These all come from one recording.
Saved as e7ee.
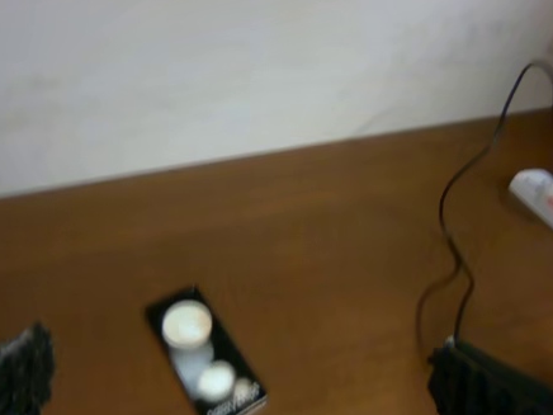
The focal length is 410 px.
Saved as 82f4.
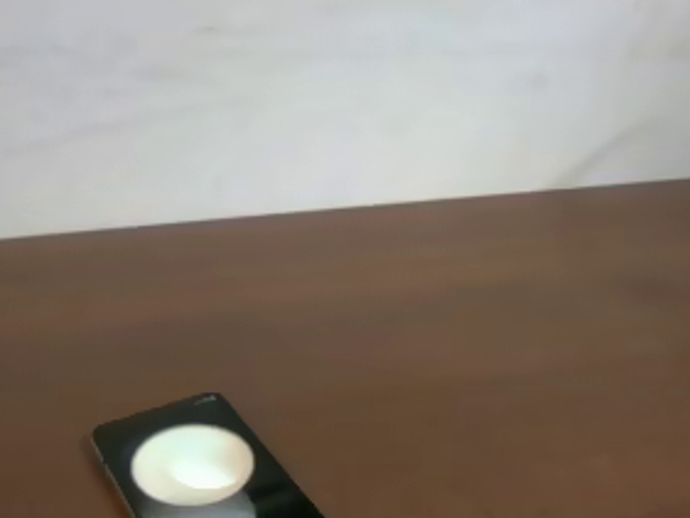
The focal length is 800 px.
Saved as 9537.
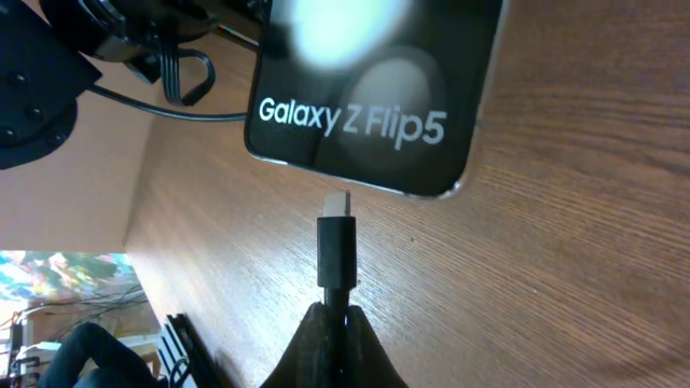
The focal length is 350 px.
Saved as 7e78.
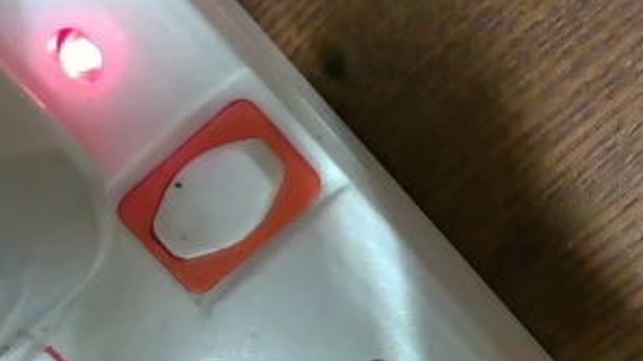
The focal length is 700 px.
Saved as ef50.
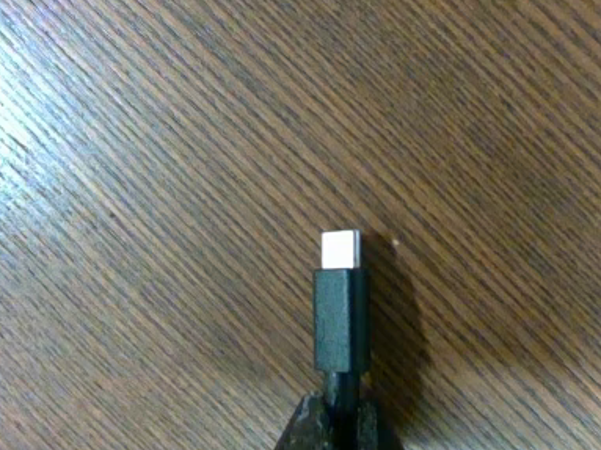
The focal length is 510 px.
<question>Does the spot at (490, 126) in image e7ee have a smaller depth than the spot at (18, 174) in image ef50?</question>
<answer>no</answer>
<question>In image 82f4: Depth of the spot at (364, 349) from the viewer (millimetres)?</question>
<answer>466</answer>
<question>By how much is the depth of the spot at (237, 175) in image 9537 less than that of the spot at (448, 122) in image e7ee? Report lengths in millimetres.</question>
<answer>415</answer>
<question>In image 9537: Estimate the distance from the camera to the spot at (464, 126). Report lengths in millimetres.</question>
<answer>76</answer>
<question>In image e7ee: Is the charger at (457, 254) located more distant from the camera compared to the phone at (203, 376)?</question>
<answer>yes</answer>
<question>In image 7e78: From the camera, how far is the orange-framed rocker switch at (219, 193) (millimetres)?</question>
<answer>89</answer>
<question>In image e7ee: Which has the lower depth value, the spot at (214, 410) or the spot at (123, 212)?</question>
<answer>spot at (214, 410)</answer>
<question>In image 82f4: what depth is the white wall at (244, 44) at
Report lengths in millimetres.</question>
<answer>582</answer>
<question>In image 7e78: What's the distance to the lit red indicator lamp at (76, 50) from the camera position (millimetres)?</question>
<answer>89</answer>
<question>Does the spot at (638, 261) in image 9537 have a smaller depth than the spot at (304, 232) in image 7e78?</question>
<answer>no</answer>
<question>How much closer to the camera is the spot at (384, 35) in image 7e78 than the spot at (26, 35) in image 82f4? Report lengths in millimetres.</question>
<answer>429</answer>
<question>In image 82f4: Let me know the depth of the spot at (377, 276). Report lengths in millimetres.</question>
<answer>551</answer>
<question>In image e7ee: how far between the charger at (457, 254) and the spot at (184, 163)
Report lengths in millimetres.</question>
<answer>435</answer>
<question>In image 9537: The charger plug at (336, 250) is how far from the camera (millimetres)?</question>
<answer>90</answer>
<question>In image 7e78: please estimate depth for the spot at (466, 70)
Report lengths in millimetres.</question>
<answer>101</answer>
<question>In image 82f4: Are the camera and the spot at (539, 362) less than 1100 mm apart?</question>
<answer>yes</answer>
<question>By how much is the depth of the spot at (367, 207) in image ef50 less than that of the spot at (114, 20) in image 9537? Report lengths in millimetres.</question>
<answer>55</answer>
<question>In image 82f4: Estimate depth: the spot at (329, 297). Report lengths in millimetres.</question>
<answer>522</answer>
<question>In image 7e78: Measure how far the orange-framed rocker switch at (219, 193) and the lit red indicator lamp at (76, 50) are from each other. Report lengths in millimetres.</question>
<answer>24</answer>
